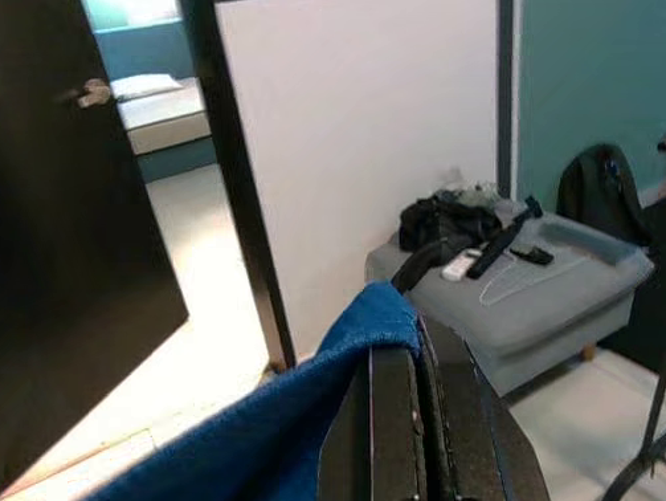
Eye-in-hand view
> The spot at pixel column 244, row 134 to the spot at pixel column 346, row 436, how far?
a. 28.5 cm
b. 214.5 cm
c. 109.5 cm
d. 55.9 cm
c
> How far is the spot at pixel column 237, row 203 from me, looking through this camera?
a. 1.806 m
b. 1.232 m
b
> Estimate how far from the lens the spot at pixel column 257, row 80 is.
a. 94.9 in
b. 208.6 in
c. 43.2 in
c
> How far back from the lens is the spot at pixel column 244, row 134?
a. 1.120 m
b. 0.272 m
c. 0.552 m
a
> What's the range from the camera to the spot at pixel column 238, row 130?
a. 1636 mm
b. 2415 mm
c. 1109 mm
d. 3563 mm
c
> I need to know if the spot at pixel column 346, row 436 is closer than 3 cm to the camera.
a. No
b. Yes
a
